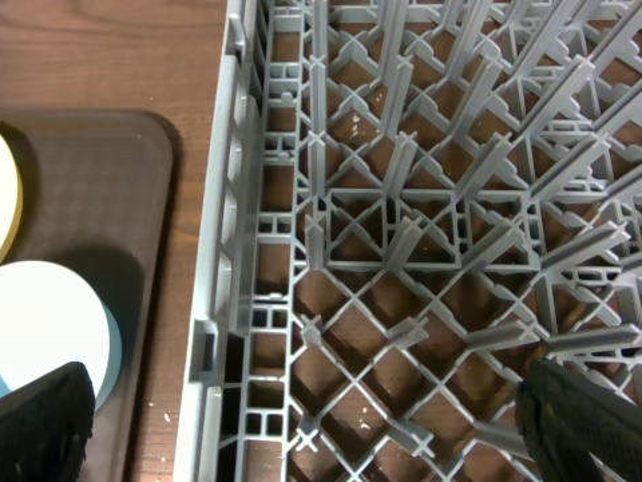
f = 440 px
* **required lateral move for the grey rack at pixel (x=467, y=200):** right
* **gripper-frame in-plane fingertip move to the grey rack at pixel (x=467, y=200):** 0.120 m right / 0.032 m down
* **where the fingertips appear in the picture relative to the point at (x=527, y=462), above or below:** above
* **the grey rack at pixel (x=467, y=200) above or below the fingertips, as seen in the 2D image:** above
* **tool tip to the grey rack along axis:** 0.223 m
